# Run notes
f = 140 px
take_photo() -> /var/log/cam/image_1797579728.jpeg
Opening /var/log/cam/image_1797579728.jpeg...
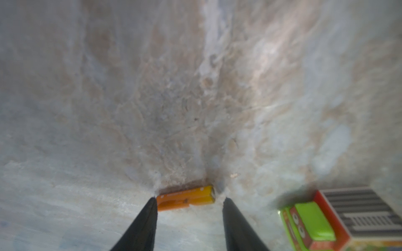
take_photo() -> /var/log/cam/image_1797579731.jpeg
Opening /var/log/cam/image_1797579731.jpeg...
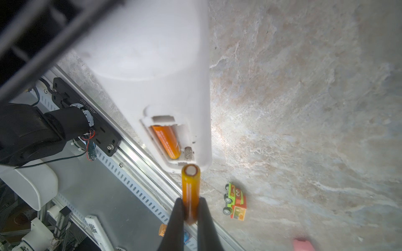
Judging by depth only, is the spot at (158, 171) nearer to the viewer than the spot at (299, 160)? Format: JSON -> {"result": false}
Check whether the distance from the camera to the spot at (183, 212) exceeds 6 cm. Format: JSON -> {"result": true}
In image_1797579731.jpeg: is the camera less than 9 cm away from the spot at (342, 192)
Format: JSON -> {"result": false}
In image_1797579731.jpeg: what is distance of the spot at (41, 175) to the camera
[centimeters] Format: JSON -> {"result_cm": 41.4}
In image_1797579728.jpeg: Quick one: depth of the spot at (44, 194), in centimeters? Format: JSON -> {"result_cm": 11.0}
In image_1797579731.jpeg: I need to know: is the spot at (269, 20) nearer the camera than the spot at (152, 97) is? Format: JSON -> {"result": false}
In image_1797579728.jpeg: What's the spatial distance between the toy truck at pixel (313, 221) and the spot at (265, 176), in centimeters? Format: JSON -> {"result_cm": 3.9}
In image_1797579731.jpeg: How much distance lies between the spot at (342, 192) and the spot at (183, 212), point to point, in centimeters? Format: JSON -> {"result_cm": 24.5}
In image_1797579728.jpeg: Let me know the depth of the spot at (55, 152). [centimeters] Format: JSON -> {"result_cm": 7.7}
